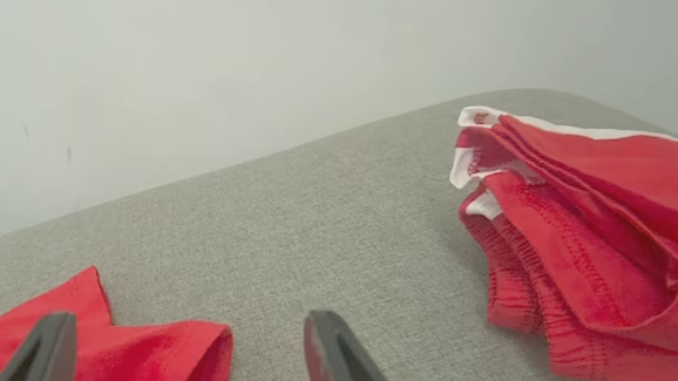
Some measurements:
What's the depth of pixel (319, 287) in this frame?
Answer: Approx. 28.8 cm.
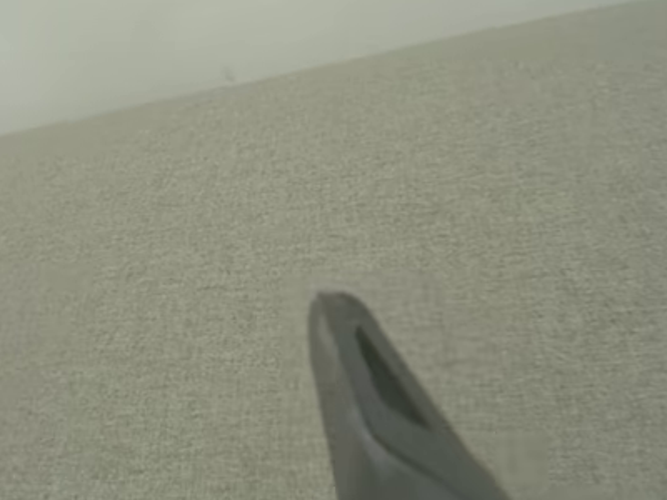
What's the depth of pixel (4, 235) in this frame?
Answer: Approx. 34.3 cm.
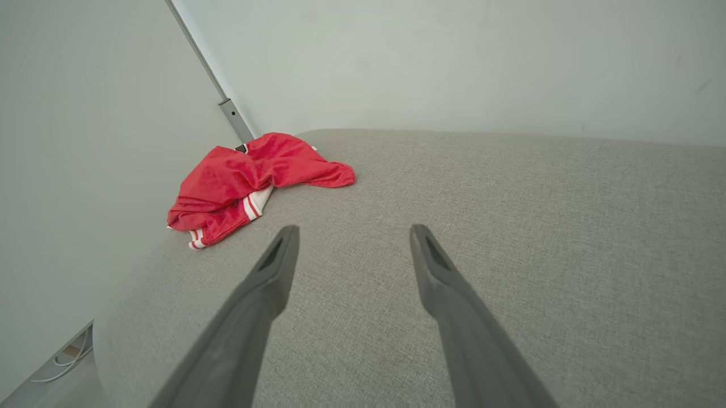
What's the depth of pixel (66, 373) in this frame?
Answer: Approx. 73.6 cm.
